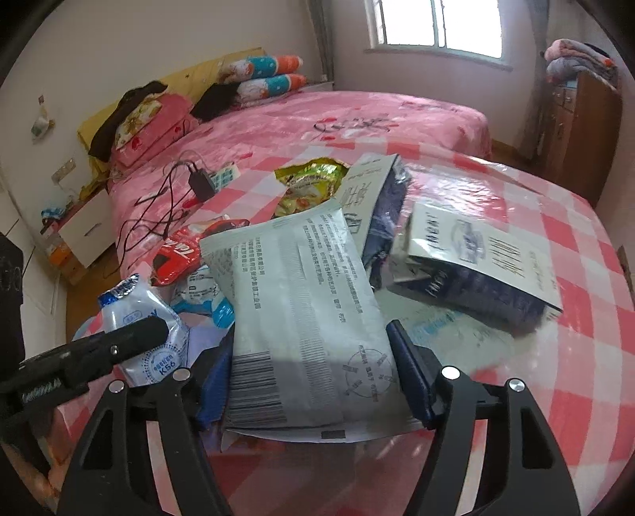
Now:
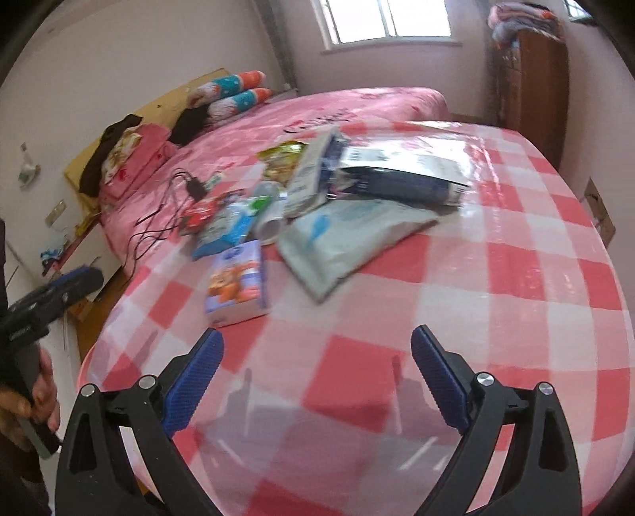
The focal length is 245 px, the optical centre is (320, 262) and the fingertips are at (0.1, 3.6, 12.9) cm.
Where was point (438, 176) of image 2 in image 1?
[536, 292]
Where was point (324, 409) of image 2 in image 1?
out of view
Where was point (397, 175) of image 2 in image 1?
[490, 287]
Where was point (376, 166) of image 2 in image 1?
[465, 264]
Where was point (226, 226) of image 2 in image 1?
[209, 292]
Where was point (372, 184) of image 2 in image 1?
[448, 288]
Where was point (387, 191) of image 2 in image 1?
[465, 301]
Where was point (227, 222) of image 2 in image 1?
[211, 288]
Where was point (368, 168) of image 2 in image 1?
[454, 267]
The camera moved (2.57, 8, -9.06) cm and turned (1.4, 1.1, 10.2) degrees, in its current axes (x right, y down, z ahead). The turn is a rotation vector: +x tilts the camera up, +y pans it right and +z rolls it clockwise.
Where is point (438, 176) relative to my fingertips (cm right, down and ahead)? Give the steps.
Match in image 1: (536, 292)
Lens distortion: too large to triangulate
Depth by eye ~ 20.6 cm
Right of the camera ~ 11.5 cm
Down from the camera ~ -8.4 cm
From the fingertips = (right, down, depth) - fingertips = (11.5, -8.4, 20.6) - (0.1, 3.6, 12.9) = (11.4, -12.0, 7.7) cm
If I closed now, would that point be between the fingertips? no
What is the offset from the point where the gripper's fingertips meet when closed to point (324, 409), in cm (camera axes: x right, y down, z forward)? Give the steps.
Match in image 1: out of view, so can't triangulate
Depth by eye ~ 13.5 cm
Right of the camera ~ 0.3 cm
Down from the camera ~ 9.3 cm
From the fingertips = (right, down, depth) - fingertips = (0.3, 9.3, 13.5) - (0.1, 3.6, 12.9) = (0.2, 5.7, 0.6) cm
If I closed now, would that point be between the fingertips? no
